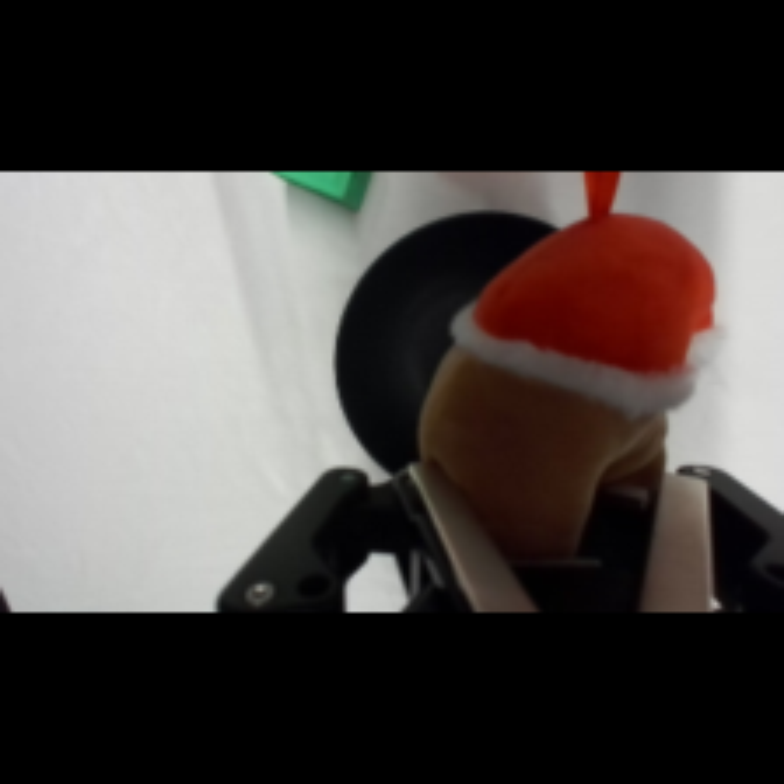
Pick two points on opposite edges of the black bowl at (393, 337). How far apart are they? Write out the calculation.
Real size ≈ 14.7 cm
Edges: (353, 429), (481, 215)
Apparent size = √((481 − 353)² + (429 − 215)²) = 249 px
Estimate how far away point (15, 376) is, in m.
0.350
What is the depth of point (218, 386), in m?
0.337
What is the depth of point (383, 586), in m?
0.369
